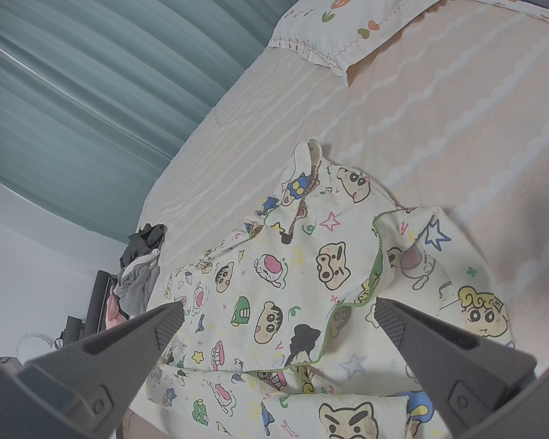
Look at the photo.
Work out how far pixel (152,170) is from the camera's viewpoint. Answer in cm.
165.9
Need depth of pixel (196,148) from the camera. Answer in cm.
94.3
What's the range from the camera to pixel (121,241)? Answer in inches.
91.5
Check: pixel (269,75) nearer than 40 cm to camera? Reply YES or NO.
NO
